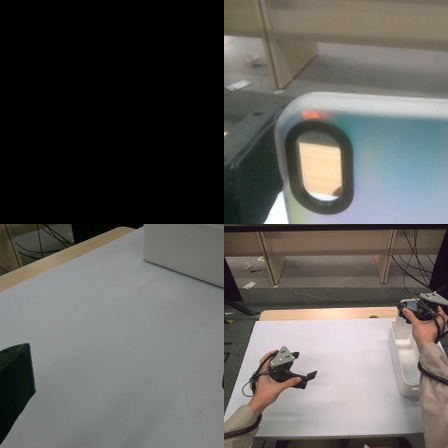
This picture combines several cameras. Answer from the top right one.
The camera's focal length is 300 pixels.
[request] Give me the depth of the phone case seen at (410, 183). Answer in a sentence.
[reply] The camera's distance to the phone case seen at (410, 183) comes out to 7.9 cm.
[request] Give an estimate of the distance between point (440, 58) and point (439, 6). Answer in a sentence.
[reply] A straight line from point (440, 58) to point (439, 6) would be 88.5 cm long.
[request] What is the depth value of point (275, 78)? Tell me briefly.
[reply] Point (275, 78) appears at a camera distance of 184.4 cm.
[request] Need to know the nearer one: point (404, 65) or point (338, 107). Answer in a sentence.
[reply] Of point (404, 65) and point (338, 107), the one in front from the camera's view is point (338, 107).
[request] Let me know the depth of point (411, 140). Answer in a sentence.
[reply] Seen from the camera, point (411, 140) lies at a depth of 7.4 cm.
